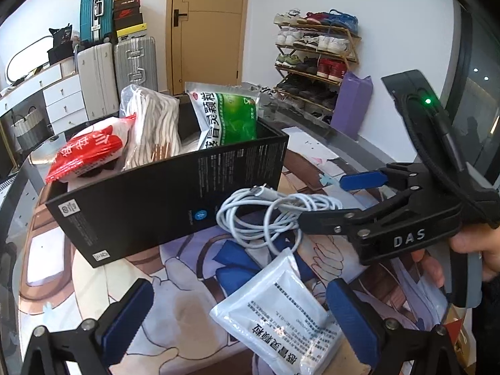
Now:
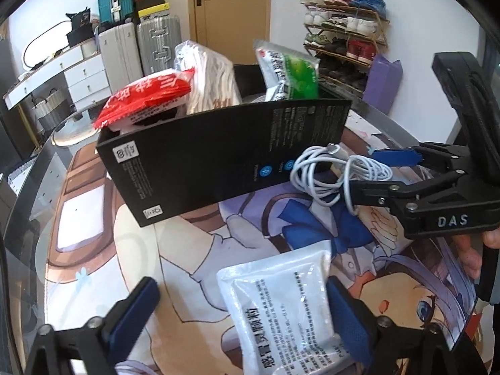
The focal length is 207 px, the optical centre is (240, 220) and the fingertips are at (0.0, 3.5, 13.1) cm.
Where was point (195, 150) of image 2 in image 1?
[128, 203]
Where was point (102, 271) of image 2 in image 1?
[63, 307]
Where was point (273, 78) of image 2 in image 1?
[205, 122]
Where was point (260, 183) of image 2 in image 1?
[197, 226]
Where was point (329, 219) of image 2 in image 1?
[265, 258]
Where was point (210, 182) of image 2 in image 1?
[148, 229]
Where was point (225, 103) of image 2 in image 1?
[165, 147]
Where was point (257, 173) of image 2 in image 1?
[192, 217]
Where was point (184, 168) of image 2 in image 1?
[121, 219]
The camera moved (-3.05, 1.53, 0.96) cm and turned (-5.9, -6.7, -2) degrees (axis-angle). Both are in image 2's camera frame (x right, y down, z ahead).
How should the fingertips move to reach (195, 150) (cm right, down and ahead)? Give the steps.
In image 1: (128, 203)
Lens distortion: too large to triangulate
Depth ≈ 11.2 cm
Right of the camera ≈ -2.6 cm
Down from the camera ≈ -4.0 cm
From the fingertips = (right, down, depth) − fingertips = (-2.6, -4.0, 11.2) − (0.0, 3.5, 13.1) = (-2.6, -7.5, -1.9) cm
Would the fingertips close on that exact spot? no
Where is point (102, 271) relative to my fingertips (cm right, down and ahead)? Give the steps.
In image 1: (63, 307)
Lens distortion: too large to triangulate
Depth ≈ 11.9 cm
Right of the camera ≈ -9.8 cm
Down from the camera ≈ 3.7 cm
From the fingertips = (right, down, depth) − fingertips = (-9.8, 3.7, 11.9) − (0.0, 3.5, 13.1) = (-9.8, 0.2, -1.2) cm
Would the fingertips close on that exact spot? no
